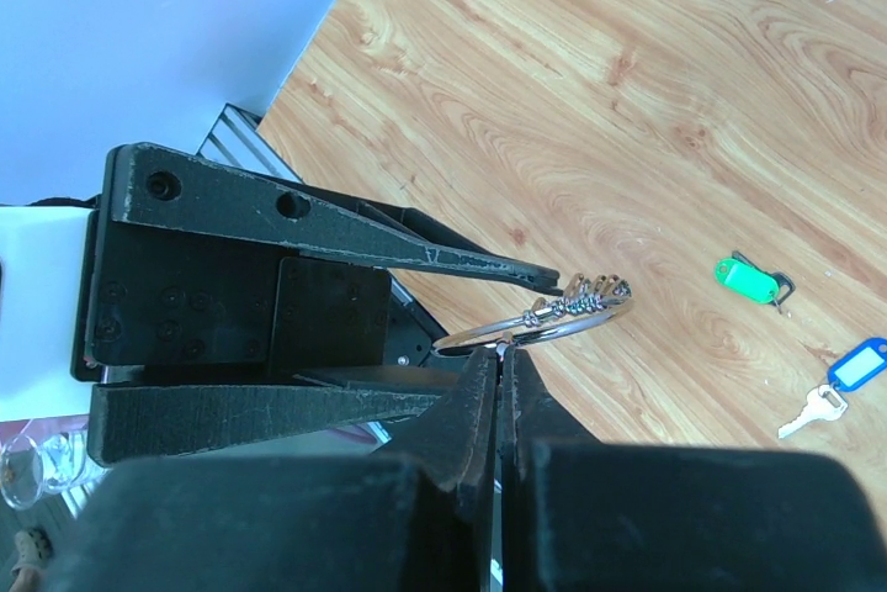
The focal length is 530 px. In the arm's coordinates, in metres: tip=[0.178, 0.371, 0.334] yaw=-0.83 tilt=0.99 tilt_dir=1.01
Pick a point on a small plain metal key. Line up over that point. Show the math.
Small plain metal key: pixel (817, 410)
Where the gripper would land: (641, 336)
Gap right in the picture ≈ 0.128 m
Gap up in the picture ≈ -0.054 m
Picture right, in the arm's axes = (cos(yaw), sin(yaw)) = (cos(-0.83), sin(-0.83)) = (0.675, -0.738)
Picture up, in the arm's axes = (-sin(yaw), cos(yaw)) = (0.738, 0.675)
Move = gap right × picture right + gap up × picture up = 0.128 × (0.675, -0.738) + (-0.054) × (0.738, 0.675) = (0.047, -0.131) m
Goal = tip + move = (0.178, 0.371) + (0.047, -0.131) = (0.225, 0.240) m
Distance to move = √(0.047² + (-0.131)²) = 0.139 m
Lined up to begin with (within 0.02 m)? 0.139 ≥ 0.02, so no
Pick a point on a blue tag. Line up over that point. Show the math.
Blue tag: pixel (871, 357)
Where the gripper would land: (641, 336)
Gap right in the picture ≈ 0.163 m
Gap up in the picture ≈ -0.015 m
Picture right, in the arm's axes = (cos(yaw), sin(yaw)) = (cos(-0.83), sin(-0.83)) = (0.675, -0.738)
Picture up, in the arm's axes = (-sin(yaw), cos(yaw)) = (0.738, 0.675)
Move = gap right × picture right + gap up × picture up = 0.163 × (0.675, -0.738) + (-0.015) × (0.738, 0.675) = (0.099, -0.130) m
Goal = tip + move = (0.178, 0.371) + (0.099, -0.130) = (0.277, 0.241) m
Distance to move = √(0.099² + (-0.130)²) = 0.163 m
Lined up to begin with (within 0.02 m)? 0.163 ≥ 0.02, so no
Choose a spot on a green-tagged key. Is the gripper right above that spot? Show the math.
Green-tagged key: pixel (741, 276)
Where the gripper would land: (641, 336)
Gap right in the picture ≈ 0.078 m
Gap up in the picture ≈ 0.047 m
Picture right, in the arm's axes = (cos(yaw), sin(yaw)) = (cos(-0.83), sin(-0.83)) = (0.675, -0.738)
Picture up, in the arm's axes = (-sin(yaw), cos(yaw)) = (0.738, 0.675)
Move = gap right × picture right + gap up × picture up = 0.078 × (0.675, -0.738) + 0.047 × (0.738, 0.675) = (0.087, -0.026) m
Goal = tip + move = (0.178, 0.371) + (0.087, -0.026) = (0.265, 0.345) m
Distance to move = √(0.087² + (-0.026)²) = 0.091 m
Lined up (within 0.02 m)? 0.091 ≥ 0.02, so no
